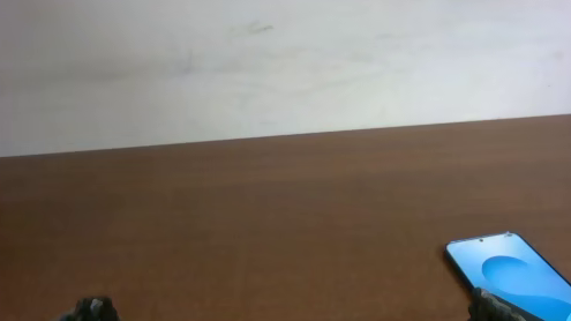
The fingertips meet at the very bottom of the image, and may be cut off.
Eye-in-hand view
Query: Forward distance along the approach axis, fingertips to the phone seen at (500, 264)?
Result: 7.3 in
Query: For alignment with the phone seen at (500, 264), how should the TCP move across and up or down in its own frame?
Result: Right 6.9 in and down 5.2 in
